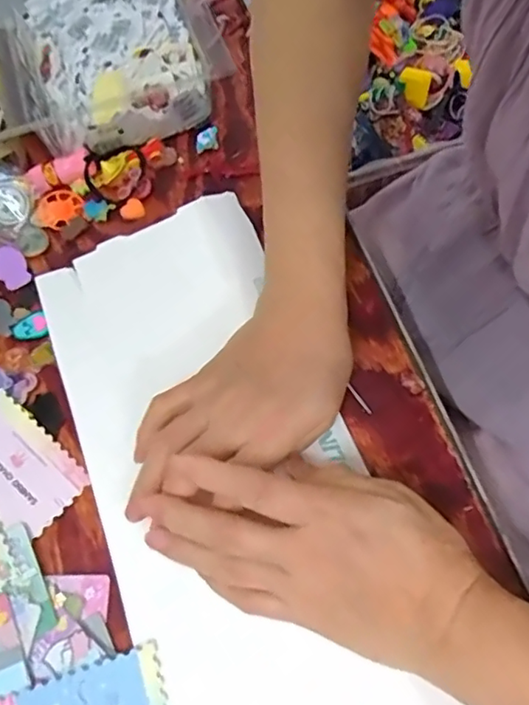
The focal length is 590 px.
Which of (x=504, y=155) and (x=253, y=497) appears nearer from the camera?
(x=504, y=155)

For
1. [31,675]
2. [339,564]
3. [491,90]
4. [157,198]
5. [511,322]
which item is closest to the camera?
[491,90]

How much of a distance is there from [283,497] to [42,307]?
23.0 centimetres

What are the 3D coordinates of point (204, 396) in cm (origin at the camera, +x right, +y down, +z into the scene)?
(-3.5, 2.6, 34.2)

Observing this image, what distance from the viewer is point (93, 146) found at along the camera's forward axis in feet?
1.48

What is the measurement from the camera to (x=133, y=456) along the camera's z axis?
363 millimetres

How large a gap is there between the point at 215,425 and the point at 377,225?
265 millimetres

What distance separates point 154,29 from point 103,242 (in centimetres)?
18.4

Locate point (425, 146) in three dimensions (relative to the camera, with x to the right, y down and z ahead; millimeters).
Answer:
(191, -244, 685)

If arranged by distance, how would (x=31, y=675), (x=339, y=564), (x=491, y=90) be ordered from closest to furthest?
(x=491, y=90)
(x=339, y=564)
(x=31, y=675)

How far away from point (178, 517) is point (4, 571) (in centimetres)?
11.9

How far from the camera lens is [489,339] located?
388mm

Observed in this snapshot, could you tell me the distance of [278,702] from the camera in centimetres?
31.0

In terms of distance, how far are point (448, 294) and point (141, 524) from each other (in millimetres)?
258

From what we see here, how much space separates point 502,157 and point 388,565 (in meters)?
0.19

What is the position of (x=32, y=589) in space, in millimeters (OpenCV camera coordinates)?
(-130, 133, 339)

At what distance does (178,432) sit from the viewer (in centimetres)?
33.8

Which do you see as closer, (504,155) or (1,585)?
(504,155)

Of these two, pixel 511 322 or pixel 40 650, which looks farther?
pixel 511 322

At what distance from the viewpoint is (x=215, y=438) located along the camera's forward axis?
329mm

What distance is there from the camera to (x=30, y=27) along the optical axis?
19.90 inches

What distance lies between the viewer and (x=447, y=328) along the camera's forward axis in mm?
420

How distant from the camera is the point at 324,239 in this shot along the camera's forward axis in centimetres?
34.6
